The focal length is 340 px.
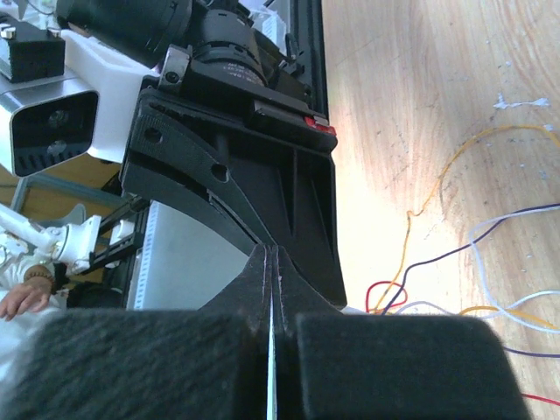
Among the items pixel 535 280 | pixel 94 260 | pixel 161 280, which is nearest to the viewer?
pixel 535 280

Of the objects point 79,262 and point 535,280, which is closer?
point 535,280

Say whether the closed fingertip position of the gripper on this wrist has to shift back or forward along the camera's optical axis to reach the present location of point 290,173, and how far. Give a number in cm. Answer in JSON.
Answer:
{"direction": "forward", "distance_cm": 2.6}

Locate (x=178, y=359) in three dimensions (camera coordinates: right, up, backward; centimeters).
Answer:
(-1.0, -1.4, -3.2)

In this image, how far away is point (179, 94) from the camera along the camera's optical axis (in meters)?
0.154

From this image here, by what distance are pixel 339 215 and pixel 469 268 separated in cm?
14.9

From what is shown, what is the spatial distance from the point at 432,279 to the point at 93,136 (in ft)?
0.901

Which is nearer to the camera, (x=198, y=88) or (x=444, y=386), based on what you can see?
(x=444, y=386)

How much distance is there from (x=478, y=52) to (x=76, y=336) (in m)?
0.396

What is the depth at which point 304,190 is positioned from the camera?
0.595 ft

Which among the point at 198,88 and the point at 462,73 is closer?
the point at 198,88

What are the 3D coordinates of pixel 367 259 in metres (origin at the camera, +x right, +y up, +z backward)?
(0.086, -0.048, -0.348)

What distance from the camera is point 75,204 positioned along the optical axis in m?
3.180

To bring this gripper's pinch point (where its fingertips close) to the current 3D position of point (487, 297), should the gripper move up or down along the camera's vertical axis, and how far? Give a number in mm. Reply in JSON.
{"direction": "down", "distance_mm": 48}

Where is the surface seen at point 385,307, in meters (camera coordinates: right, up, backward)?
(0.096, -0.089, -0.319)

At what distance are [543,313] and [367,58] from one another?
0.340 metres

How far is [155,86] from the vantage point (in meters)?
0.154

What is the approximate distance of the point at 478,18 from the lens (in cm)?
33.7

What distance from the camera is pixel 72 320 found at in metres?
0.033

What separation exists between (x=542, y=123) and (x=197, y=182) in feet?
0.899

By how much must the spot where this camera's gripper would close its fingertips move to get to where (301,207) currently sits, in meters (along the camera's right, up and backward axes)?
(0.015, 0.020, -0.024)

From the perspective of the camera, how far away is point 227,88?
6.28 inches

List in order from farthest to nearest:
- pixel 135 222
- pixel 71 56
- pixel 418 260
pixel 135 222 → pixel 418 260 → pixel 71 56

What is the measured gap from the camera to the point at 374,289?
0.333 m

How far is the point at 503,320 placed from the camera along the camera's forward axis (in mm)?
250

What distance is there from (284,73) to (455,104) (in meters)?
0.223

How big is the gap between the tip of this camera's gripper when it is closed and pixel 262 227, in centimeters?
1.2
